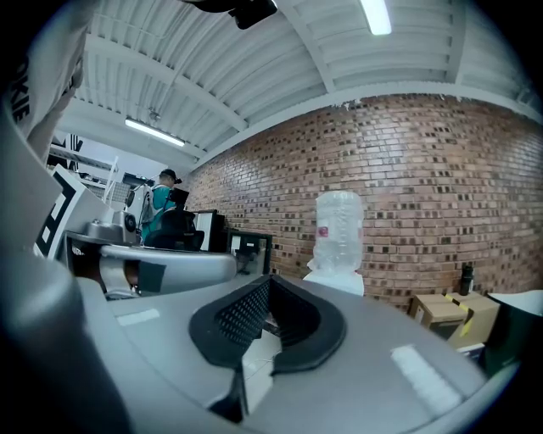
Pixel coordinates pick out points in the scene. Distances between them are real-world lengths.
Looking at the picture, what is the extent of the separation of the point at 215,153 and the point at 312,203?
2245 mm

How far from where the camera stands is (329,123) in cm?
103.0

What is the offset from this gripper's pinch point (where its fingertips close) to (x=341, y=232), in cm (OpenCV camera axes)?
(33.3, 3.1, 44.7)

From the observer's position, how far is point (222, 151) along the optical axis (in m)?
2.12

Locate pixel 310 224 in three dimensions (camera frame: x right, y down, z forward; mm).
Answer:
(314, 77, 1021)

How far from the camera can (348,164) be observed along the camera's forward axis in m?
0.90

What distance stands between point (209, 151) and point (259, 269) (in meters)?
2.76

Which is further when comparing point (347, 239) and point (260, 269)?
point (260, 269)

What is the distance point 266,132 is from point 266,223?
1194 mm

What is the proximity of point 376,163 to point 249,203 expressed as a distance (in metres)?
1.30

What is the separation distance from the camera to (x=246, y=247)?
1.01 metres

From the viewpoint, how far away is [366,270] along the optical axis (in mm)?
718

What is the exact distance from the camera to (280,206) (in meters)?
1.22

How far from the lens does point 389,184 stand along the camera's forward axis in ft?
2.31

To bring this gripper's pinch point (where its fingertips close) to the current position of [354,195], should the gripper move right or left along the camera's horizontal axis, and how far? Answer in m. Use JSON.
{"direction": "right", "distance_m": 0.431}

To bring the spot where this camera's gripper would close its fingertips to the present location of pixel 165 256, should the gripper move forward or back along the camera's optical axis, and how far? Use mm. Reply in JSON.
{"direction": "back", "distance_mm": 39}

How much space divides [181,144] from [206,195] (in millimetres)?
1050

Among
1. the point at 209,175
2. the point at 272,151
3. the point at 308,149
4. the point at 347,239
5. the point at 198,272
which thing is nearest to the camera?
the point at 198,272

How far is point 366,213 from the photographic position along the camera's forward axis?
2.583 ft

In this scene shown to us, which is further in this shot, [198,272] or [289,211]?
[289,211]

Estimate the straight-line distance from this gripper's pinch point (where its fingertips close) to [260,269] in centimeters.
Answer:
100.7

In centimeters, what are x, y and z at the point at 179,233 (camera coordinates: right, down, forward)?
(-54.7, 11.1, 65.8)

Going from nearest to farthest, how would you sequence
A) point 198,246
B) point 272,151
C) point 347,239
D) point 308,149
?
1. point 347,239
2. point 198,246
3. point 308,149
4. point 272,151

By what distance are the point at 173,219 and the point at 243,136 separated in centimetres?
170.7

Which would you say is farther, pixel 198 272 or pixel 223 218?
pixel 223 218

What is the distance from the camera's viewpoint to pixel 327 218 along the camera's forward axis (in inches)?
23.86

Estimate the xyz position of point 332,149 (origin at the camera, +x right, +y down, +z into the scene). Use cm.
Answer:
(53.0, -57.5, 99.3)
